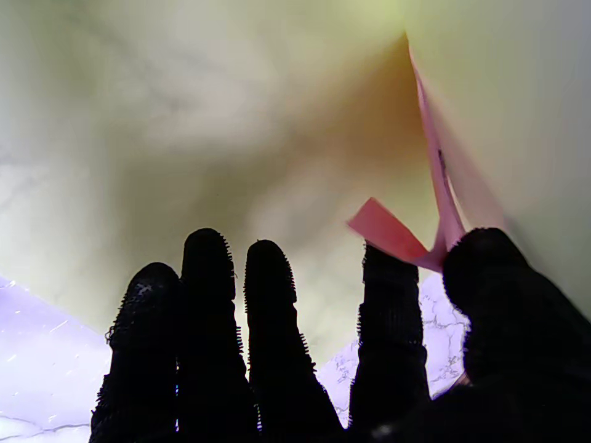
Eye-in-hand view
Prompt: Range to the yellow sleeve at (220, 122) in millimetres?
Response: 144

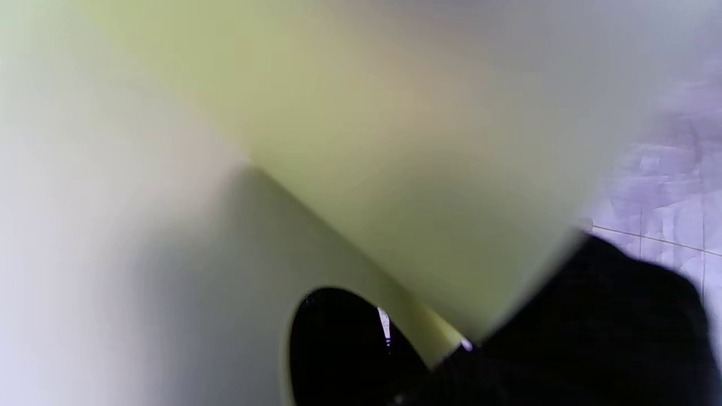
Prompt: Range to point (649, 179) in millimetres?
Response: 610

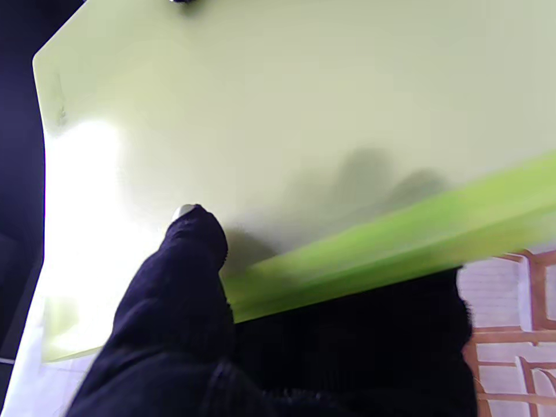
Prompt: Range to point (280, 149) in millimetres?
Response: 148

